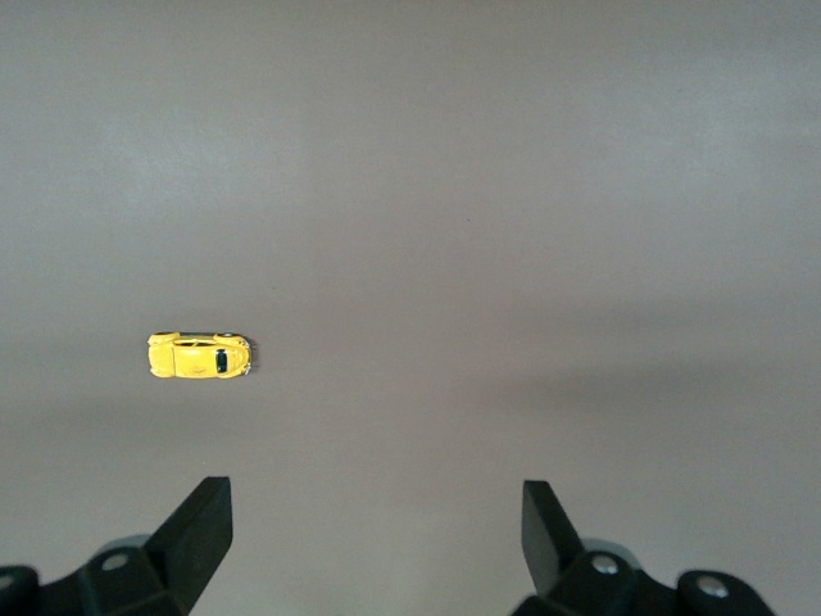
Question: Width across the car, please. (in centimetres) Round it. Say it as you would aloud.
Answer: five centimetres

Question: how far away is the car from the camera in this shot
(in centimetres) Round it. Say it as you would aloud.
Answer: fifty centimetres

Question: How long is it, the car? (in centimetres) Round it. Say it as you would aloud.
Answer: ten centimetres

